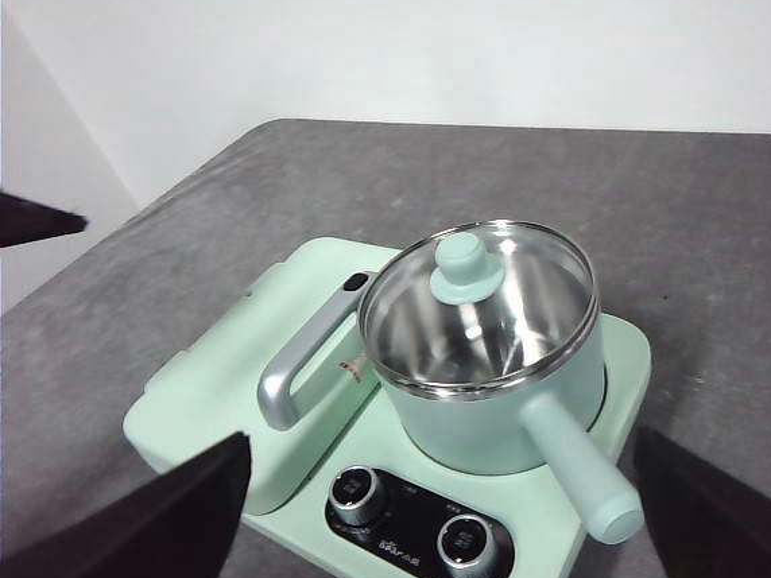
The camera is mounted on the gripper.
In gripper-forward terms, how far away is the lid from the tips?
Approx. 23.6 cm

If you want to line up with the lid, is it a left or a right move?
Right

